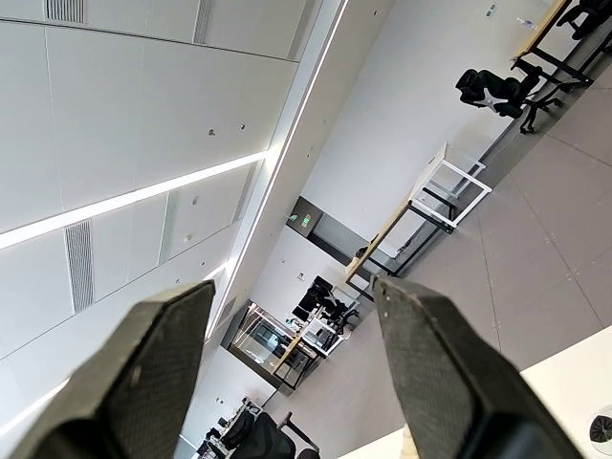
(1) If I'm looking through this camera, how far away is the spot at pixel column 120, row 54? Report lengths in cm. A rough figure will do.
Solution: 151
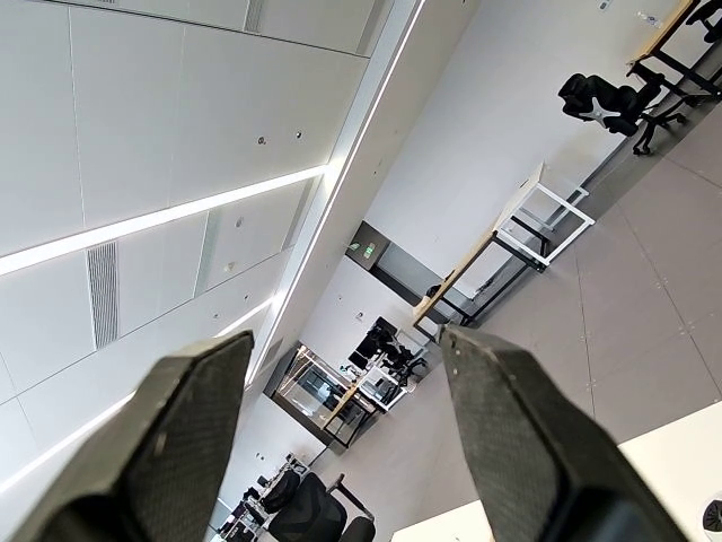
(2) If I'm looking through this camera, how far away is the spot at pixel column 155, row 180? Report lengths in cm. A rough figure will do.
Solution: 189
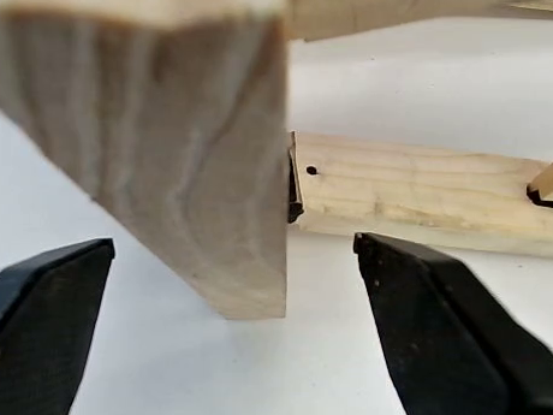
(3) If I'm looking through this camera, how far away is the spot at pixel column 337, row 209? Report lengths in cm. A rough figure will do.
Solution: 15
